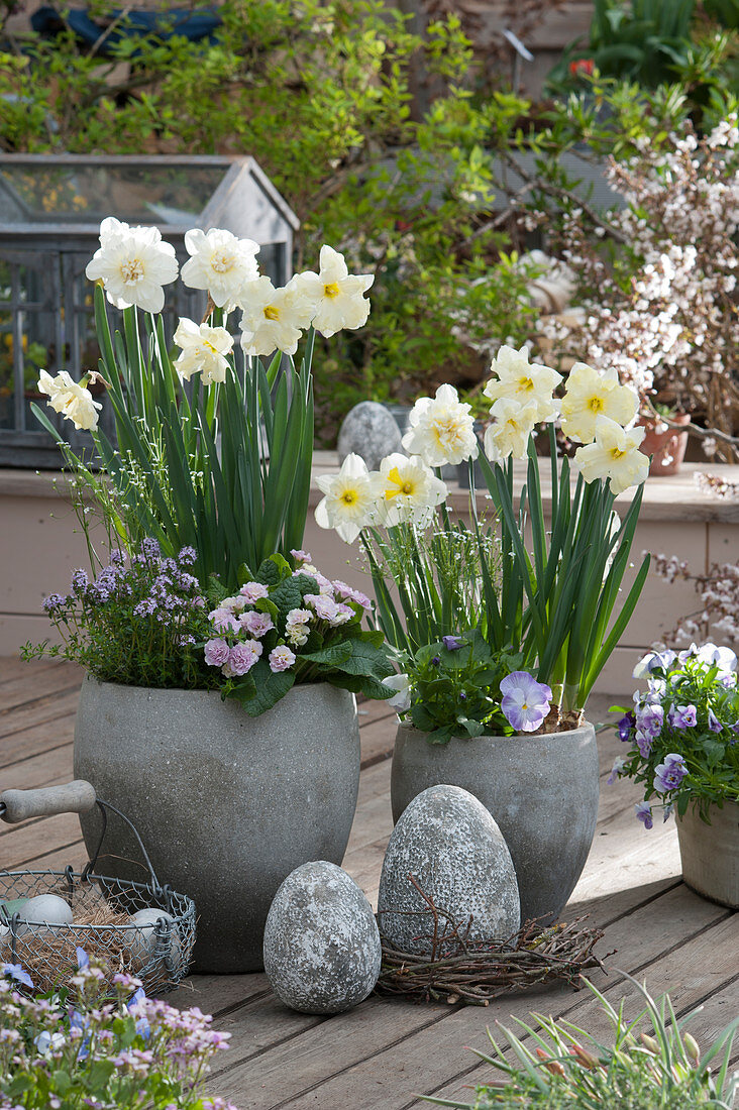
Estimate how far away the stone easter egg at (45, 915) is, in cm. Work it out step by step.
Edge pixels: (18, 913), (72, 913)
Actual span ≈ 5.3 cm
Span in the image = 72 − 18 = 54 px
Focal length ≈ 3010 px
Depth = focal length × actual span / span in the image = 3010 × 5.3 / 54 = 295.4 cm
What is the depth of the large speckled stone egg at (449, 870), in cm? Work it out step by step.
Edge pixels: (447, 784), (447, 953)
Actual span ≈ 16.6 cm
Span in the image = 953 − 784 = 169 px
Depth = focal length × actual span / span in the image = 3010 × 16.6 / 169 = 295.7 cm
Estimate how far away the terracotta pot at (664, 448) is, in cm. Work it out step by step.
Edge pixels: (671, 416), (671, 475)
Actual span ≈ 8.9 cm
Span in the image = 475 − 416 = 59 px
Depth = focal length × actual span / span in the image = 3010 × 8.9 / 59 = 454.1 cm
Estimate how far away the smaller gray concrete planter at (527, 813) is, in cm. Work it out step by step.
Edge pixels: (392, 816), (597, 816)
Actual span ≈ 20.9 cm
Span in the image = 597 − 392 = 205 px
Depth = focal length × actual span / span in the image = 3010 × 20.9 / 205 = 306.9 cm
